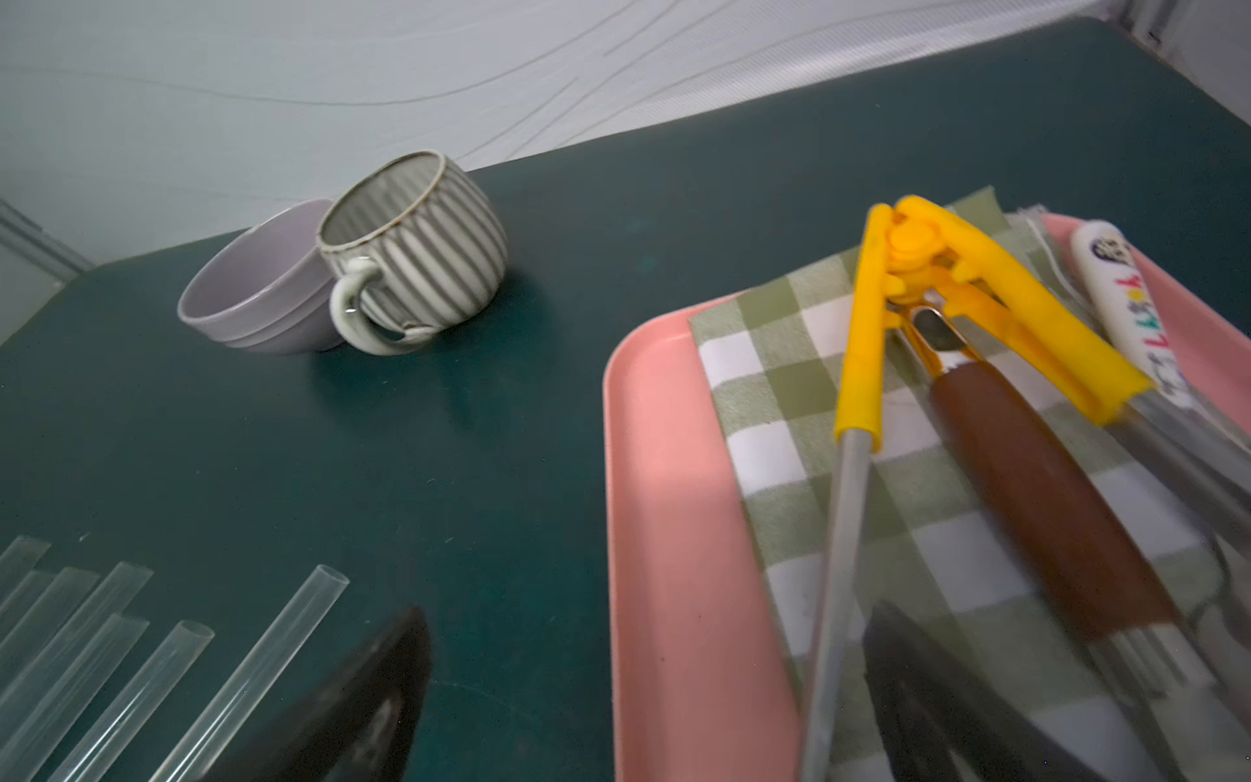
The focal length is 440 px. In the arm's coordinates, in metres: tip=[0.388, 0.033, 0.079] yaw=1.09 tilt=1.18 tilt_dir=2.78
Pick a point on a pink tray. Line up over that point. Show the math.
Pink tray: pixel (705, 718)
Spot straight below the gripper: (697, 682)
Offset right in the image ≈ 0.002 m
Offset up in the image ≈ -0.009 m
Image right, in the arm's axes = (cos(yaw), sin(yaw)) = (cos(1.09), sin(1.09)) = (0.462, 0.887)
Image up, in the arm's axes = (-sin(yaw), cos(yaw)) = (-0.887, 0.462)
Move = offset right × image right + offset up × image up = 0.002 × (0.462, 0.887) + (-0.009) × (-0.887, 0.462) = (0.009, -0.002) m
New position = tip + move = (0.388, 0.033) + (0.009, -0.002) = (0.397, 0.031) m
Distance to move = √(0.009² + (-0.002)²) = 0.009 m
Lined up before the move (within 0.02 m)? 0.009 < 0.02, so yes
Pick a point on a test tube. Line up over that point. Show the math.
Test tube: pixel (254, 677)
Spot straight below the gripper: (697, 682)
Offset right in the image ≈ -0.199 m
Offset up in the image ≈ 0.007 m
Image right, in the arm's axes = (cos(yaw), sin(yaw)) = (cos(1.09), sin(1.09)) = (0.462, 0.887)
Image up, in the arm's axes = (-sin(yaw), cos(yaw)) = (-0.887, 0.462)
Move = offset right × image right + offset up × image up = -0.199 × (0.462, 0.887) + 0.007 × (-0.887, 0.462) = (-0.098, -0.173) m
New position = tip + move = (0.388, 0.033) + (-0.098, -0.173) = (0.290, -0.140) m
Distance to move = √((-0.098)² + (-0.173)²) = 0.199 m
Lined up before the move (within 0.02 m)? 0.199 ≥ 0.02, so no
